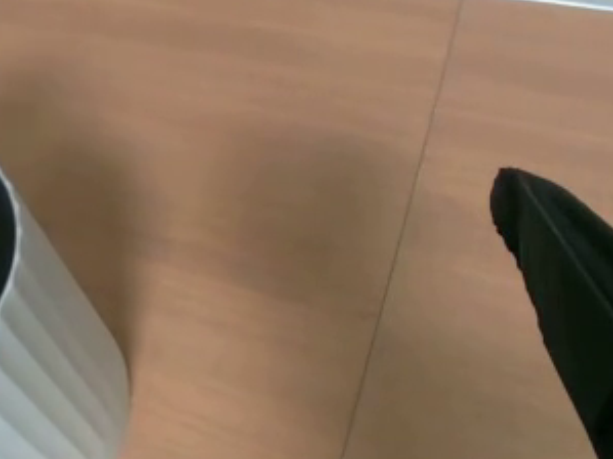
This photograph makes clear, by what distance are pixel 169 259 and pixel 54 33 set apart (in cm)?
30.7

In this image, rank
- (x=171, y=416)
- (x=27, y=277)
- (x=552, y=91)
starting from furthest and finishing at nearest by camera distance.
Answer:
1. (x=552, y=91)
2. (x=171, y=416)
3. (x=27, y=277)

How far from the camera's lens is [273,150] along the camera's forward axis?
1.833 feet

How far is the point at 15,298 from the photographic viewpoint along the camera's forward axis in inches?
10.03

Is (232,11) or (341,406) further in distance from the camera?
(232,11)

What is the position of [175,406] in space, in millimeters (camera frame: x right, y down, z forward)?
(-87, 116, 437)

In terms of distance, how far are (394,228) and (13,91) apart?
0.375m

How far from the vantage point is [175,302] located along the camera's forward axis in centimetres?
48.0

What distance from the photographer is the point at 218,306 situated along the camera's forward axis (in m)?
0.478

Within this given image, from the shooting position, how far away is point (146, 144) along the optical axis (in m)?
0.562

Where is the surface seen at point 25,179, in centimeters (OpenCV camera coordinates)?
(-23.6, -4.2, 53.5)

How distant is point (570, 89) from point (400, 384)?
304mm

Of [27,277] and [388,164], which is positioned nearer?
[27,277]

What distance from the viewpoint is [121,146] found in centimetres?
56.1

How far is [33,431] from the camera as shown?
0.981ft

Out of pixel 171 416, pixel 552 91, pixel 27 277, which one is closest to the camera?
pixel 27 277

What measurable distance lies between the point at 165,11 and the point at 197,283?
0.322 m

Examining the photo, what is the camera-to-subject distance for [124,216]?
0.519m

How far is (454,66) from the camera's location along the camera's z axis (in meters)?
0.611

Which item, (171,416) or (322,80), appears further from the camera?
(322,80)

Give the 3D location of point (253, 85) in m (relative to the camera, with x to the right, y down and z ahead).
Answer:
(-0.049, -0.130, 0.602)

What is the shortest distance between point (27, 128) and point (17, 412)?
1.196ft

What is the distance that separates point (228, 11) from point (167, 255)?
277 millimetres
